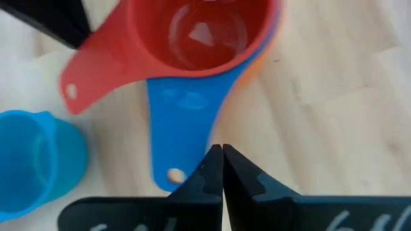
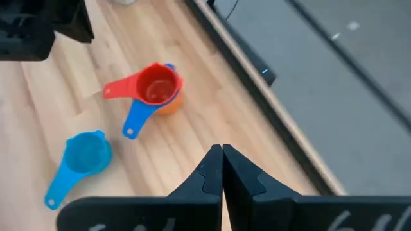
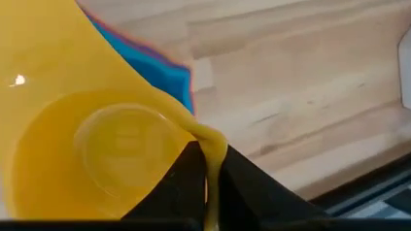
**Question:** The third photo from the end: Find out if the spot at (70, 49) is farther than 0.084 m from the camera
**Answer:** yes

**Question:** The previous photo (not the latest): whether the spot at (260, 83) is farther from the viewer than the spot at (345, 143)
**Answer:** no

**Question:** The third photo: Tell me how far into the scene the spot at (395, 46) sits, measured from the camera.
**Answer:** 0.312 m

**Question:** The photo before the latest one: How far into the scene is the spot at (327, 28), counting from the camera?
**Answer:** 1.505 m

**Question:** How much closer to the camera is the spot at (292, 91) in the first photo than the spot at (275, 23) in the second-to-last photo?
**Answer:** 1.383 m

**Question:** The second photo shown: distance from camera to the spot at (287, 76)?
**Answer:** 1.389 m

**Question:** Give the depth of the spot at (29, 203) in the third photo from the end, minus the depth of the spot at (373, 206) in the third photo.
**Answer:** -0.182 m

